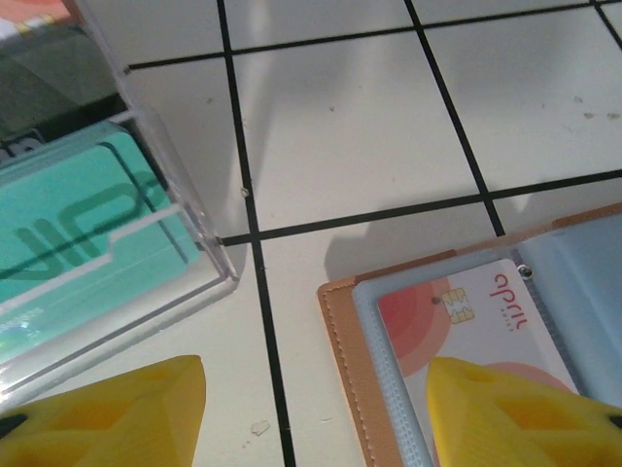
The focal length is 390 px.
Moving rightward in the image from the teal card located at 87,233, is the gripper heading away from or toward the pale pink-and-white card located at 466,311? toward
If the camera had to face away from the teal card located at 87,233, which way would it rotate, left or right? right
